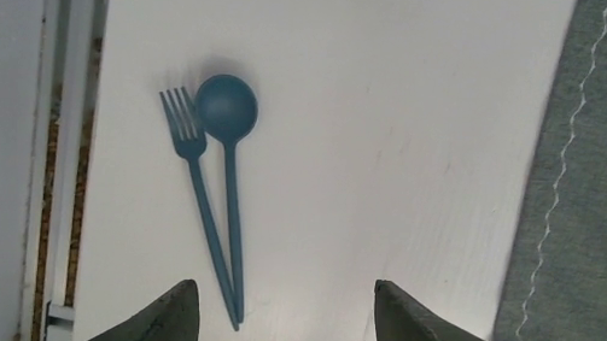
### What's the lateral misalignment of the stitched grey placemat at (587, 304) relative to the jaws in meters? Leave out the unit. Positive means right.
0.224

### Left or right: where is the blue fork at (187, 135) relative to the jaws?
left

### Would a 0.06 m advance of the TCP along its approach vector fall short of the stitched grey placemat? Return a boolean.
True

### By how much should the gripper move forward to bring its tips level with the blue fork in meters? Leave out the unit.
0.179

